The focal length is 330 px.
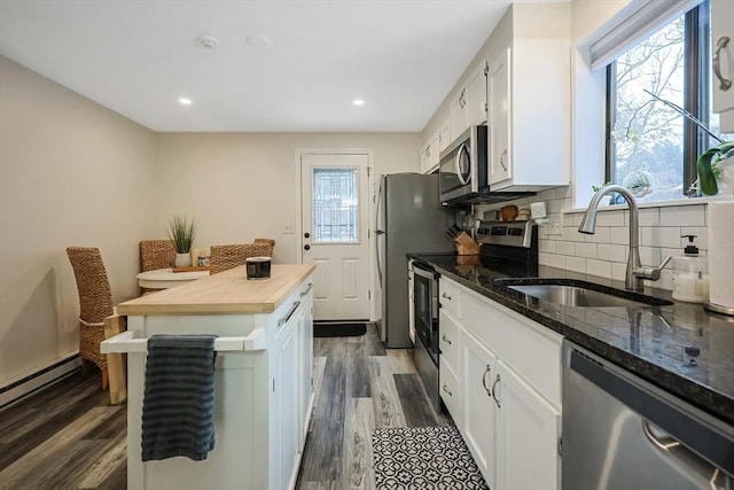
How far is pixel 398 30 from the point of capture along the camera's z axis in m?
2.04

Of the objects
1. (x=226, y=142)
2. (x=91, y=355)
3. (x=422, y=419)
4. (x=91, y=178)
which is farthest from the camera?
(x=226, y=142)

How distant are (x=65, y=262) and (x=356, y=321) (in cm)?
282

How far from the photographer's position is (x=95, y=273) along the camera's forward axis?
233 centimetres

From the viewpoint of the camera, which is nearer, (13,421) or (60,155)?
(13,421)

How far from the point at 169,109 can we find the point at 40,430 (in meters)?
2.78

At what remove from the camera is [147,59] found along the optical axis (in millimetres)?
2342

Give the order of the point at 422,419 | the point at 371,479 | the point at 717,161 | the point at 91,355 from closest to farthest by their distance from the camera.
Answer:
the point at 717,161
the point at 371,479
the point at 422,419
the point at 91,355

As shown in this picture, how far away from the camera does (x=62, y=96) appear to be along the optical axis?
2.71 meters

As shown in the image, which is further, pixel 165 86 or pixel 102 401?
pixel 165 86

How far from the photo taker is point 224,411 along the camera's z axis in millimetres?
1062

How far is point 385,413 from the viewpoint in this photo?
2.06 meters

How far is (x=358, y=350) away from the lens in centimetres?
318

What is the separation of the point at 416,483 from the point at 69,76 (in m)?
3.63

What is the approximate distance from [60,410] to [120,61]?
7.85 ft

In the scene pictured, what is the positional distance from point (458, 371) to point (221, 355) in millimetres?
1143

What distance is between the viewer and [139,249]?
3.69 meters

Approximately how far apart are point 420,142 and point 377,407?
3092 mm

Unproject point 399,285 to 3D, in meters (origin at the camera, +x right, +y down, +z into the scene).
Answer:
(0.32, 0.39, 3.23)

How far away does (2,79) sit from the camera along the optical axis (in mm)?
2244

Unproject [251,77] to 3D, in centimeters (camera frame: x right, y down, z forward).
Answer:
(-91, -132, 262)

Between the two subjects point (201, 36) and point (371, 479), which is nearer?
point (371, 479)

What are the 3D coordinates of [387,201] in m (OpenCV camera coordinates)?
(0.19, -0.42, 3.18)
